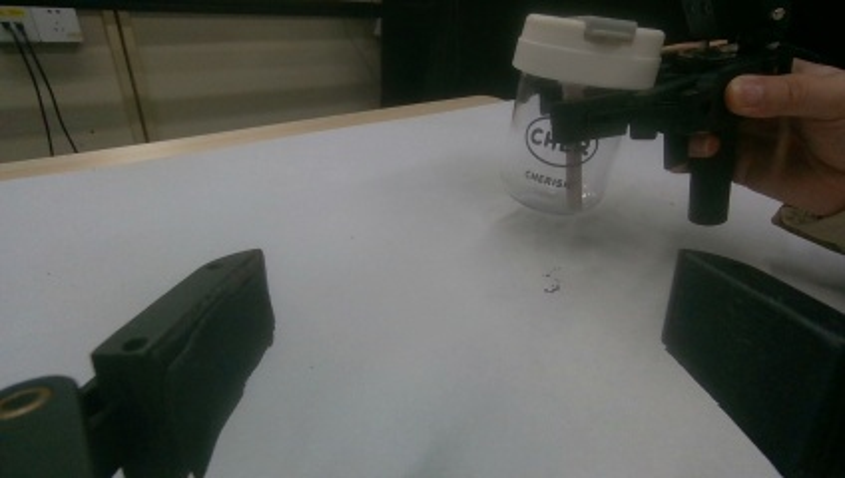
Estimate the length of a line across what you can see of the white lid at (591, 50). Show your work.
Actual size ≈ 7.5 cm
Opposite edges: (519, 41), (658, 59)
Size in pixels = √((658 − 519)² + (59 − 41)²) = 140 px
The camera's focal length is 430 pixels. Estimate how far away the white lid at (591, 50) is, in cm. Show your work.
Distance = focal length × actual size / size in pixels = 430 × 7.5 / 140 = 23.0 cm
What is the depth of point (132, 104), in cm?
126.1
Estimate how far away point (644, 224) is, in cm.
34.2
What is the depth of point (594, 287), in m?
0.262
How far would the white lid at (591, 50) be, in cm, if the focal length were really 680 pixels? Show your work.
Distance = focal length × actual size / size in pixels = 680 × 7.5 / 140 = 36.4 cm
